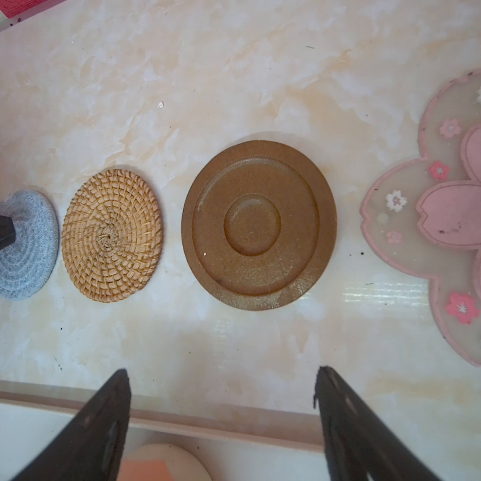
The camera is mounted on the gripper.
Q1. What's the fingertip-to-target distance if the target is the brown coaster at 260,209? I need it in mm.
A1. 117 mm

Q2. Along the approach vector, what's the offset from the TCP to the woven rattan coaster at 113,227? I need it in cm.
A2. 15 cm

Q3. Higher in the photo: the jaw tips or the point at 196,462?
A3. the jaw tips

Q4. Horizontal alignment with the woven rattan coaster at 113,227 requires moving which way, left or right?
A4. left

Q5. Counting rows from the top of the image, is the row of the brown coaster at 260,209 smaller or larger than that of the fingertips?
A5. smaller

